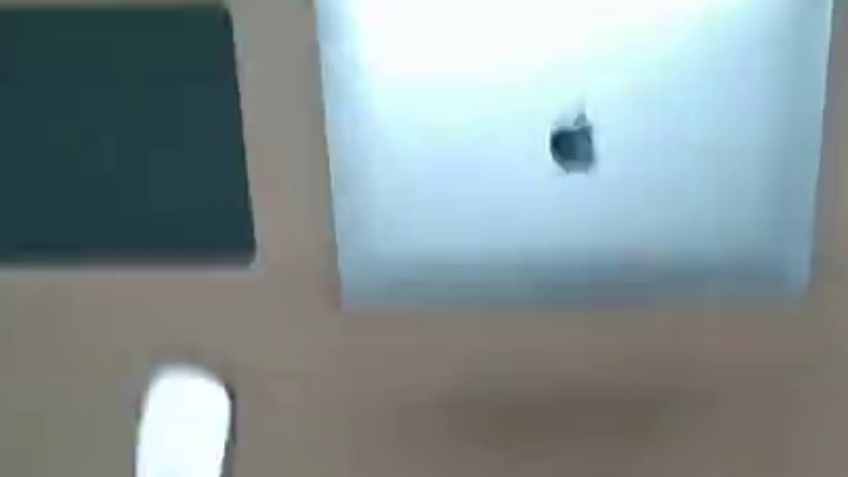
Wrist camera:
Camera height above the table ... 52.7 centimetres.
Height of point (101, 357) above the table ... 0.0 centimetres.
